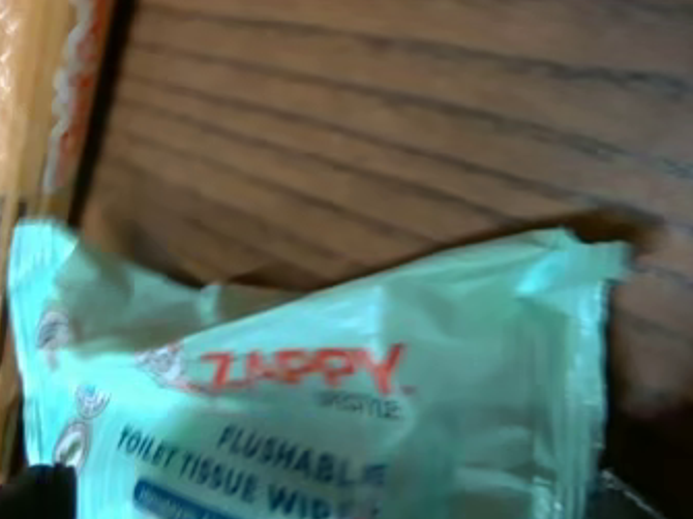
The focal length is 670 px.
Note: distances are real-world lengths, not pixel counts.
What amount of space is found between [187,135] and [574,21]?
8.0 centimetres

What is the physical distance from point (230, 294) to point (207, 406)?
0.088 ft

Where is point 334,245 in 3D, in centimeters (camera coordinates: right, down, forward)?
(-0.2, -0.3, 12.3)

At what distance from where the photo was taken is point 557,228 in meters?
0.098

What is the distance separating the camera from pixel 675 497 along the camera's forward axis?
0.096 metres

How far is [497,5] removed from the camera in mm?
97

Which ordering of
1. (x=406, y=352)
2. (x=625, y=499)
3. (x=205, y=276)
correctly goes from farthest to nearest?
1. (x=205, y=276)
2. (x=406, y=352)
3. (x=625, y=499)

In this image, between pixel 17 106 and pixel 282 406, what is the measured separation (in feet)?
0.276

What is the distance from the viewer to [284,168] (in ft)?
0.412

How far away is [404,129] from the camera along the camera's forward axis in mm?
110

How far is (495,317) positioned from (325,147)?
4.3cm

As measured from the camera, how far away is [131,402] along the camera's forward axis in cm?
12.1

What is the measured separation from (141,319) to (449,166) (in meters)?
0.066

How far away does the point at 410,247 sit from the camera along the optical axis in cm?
11.3

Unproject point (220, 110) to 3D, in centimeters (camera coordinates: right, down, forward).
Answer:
(-2.5, -3.0, 13.2)

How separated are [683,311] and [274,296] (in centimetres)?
7.1

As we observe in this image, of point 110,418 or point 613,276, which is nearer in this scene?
point 613,276

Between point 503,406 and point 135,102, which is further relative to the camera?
point 135,102

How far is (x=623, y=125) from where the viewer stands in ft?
0.297

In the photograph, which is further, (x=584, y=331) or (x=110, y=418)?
(x=110, y=418)

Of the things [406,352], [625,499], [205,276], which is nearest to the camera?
[625,499]

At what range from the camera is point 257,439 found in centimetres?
11.1

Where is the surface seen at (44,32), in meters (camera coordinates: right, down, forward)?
(-0.059, -0.045, 0.129)
